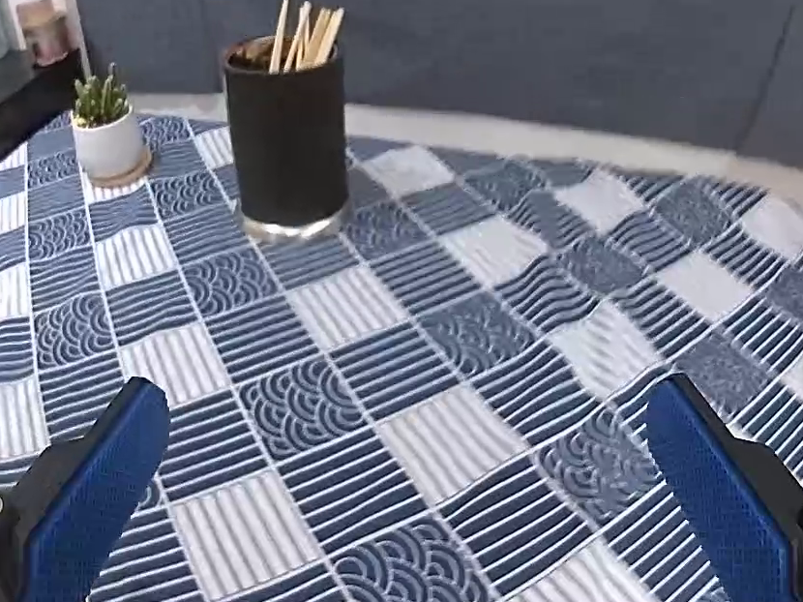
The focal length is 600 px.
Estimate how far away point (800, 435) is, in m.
0.355
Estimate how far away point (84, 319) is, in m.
0.453
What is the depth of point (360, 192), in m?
0.609
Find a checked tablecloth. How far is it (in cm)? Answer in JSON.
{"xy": [364, 385], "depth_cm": 41.3}
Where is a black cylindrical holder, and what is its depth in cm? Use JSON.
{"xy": [286, 145], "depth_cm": 49.4}
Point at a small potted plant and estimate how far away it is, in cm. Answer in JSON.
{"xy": [107, 134], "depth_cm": 58.1}
